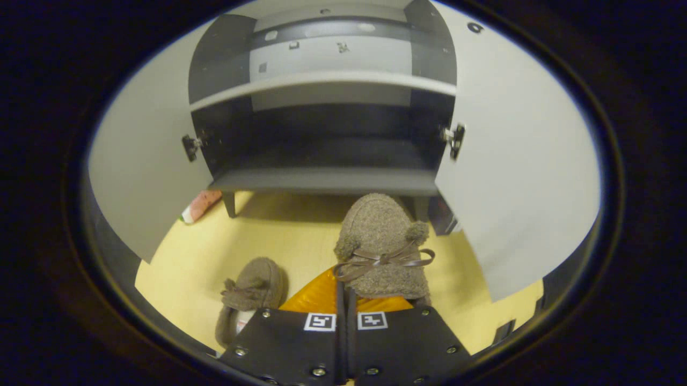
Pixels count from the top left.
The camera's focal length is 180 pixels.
Of the two, the yellow floor located at (x=290, y=236) and the brown fuzzy shoe located at (x=382, y=246), which is closest to the camera? Answer in JSON.
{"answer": "brown fuzzy shoe"}
